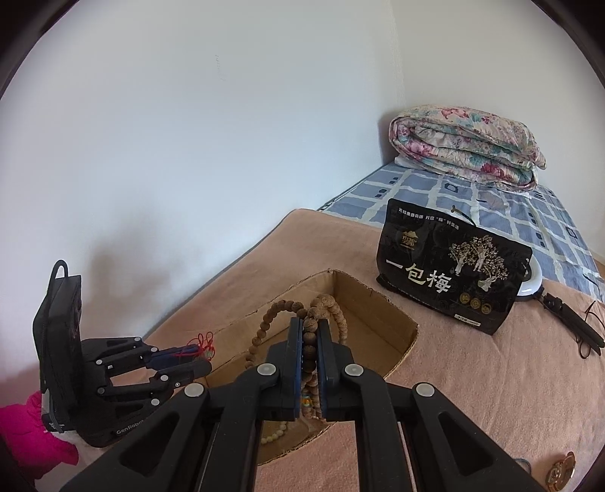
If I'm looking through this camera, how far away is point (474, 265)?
Approximately 261 mm.

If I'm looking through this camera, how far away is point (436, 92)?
Approximately 924 mm.

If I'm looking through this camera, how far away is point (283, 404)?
Approximately 65 mm.

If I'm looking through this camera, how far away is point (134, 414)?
Approximately 107 mm.

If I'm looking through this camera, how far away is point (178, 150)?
Approximately 328 mm.

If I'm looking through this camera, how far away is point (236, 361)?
Approximately 303 mm.

